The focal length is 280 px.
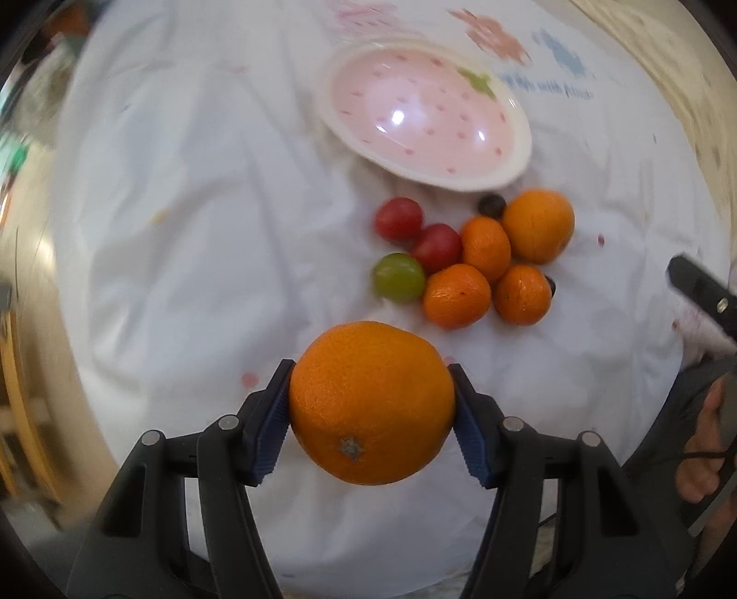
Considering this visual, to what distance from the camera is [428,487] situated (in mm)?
169

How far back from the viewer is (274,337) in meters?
0.18

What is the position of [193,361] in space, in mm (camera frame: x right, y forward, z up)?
(-117, 159, -44)

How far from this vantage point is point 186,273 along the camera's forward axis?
0.17 meters

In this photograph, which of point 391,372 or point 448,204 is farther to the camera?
point 448,204

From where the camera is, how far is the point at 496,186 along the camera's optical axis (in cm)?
20.5

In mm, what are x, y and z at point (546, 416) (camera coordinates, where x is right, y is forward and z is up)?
(148, 188, -101)

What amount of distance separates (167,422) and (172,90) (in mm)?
315

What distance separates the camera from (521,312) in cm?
17.7

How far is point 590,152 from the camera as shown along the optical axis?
0.24m

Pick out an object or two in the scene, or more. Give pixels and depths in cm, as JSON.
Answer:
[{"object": "white tablecloth", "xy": [184, 231], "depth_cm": 17.2}, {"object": "green grape", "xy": [399, 278], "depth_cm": 17.9}, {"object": "orange", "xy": [372, 402], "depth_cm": 8.0}, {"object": "oval pink bowl", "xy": [519, 159], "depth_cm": 21.6}]

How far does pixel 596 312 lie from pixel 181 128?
423 mm

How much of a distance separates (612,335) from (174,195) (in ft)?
1.36

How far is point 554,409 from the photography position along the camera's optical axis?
0.622ft

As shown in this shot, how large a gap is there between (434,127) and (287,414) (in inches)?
10.46

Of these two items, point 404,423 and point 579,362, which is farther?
point 579,362

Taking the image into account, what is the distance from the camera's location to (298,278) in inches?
7.46
